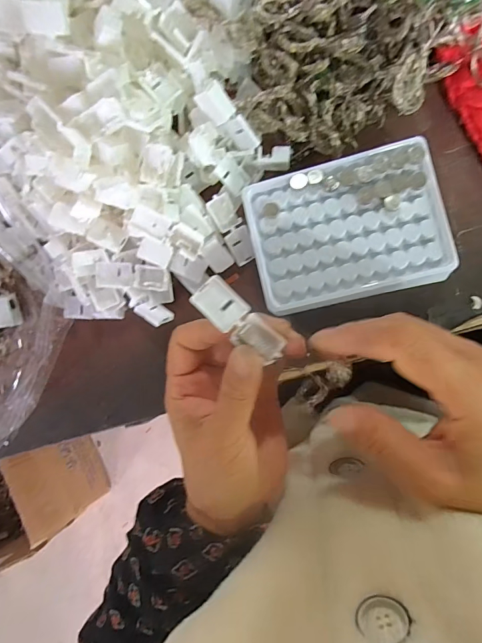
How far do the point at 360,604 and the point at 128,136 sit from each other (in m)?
0.318

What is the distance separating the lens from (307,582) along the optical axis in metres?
0.208

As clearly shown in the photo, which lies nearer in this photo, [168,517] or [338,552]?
[338,552]

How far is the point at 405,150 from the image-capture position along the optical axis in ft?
0.893

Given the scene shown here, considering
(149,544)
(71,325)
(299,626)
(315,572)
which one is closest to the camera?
(299,626)

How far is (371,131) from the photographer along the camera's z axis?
309mm

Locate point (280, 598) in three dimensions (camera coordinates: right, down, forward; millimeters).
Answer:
(20, 142, 203)

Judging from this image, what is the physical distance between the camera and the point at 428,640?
0.556ft

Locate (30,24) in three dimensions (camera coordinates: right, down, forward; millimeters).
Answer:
(-136, -191, 254)

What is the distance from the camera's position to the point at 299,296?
28.6 cm

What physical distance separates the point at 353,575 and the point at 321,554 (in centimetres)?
2.0

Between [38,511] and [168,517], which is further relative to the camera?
[38,511]

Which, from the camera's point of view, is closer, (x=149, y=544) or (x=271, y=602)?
(x=271, y=602)

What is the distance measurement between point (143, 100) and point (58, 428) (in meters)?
0.271

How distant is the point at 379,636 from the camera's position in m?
0.179

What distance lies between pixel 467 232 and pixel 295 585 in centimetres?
26.1

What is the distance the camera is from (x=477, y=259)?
0.956ft

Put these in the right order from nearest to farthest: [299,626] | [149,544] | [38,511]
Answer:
[299,626], [149,544], [38,511]

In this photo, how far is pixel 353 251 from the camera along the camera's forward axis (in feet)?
0.910

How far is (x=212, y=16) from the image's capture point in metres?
0.274

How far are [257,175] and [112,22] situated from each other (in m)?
0.137

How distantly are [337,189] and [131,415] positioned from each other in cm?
24.5

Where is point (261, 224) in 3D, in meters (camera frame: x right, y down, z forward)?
(0.015, -0.071, 0.289)
